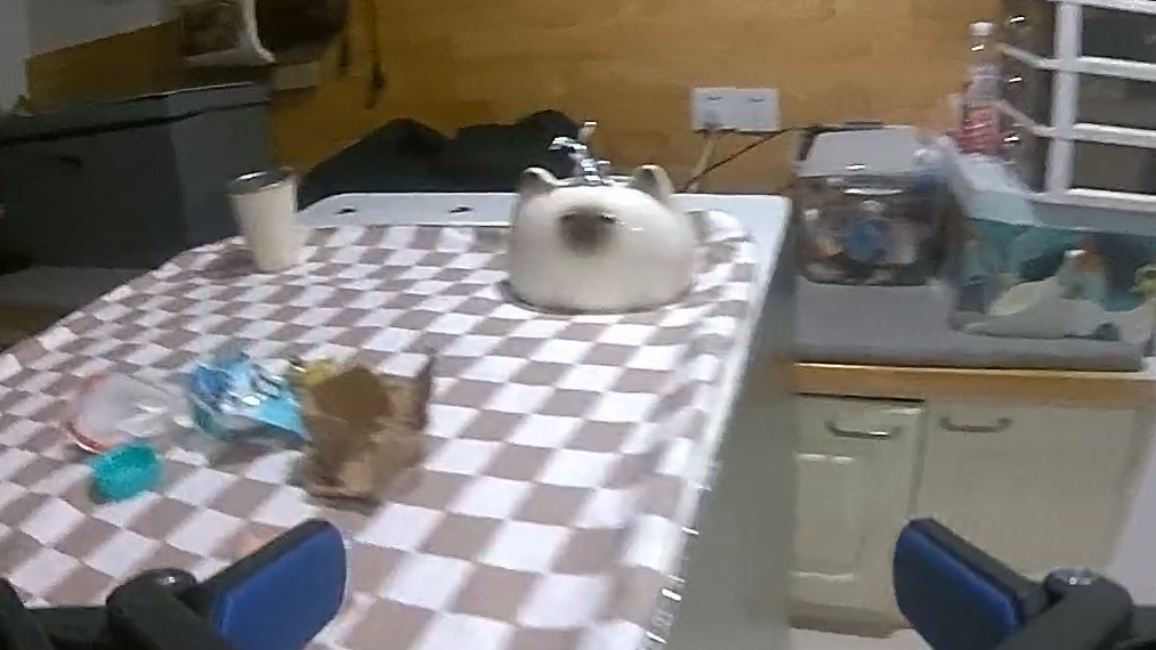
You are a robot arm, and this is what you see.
> To land on the blue wrapper at (244,400), should the white cat-shaped container at (604,252) move up or down on screen?
down
> Toward the teal cap at (127,471): does the white cat-shaped container at (604,252) go closer to the camera or farther from the camera?
closer
> Compared with the white cat-shaped container at (604,252), is the blue wrapper at (244,400) further right or left in the photo?
left
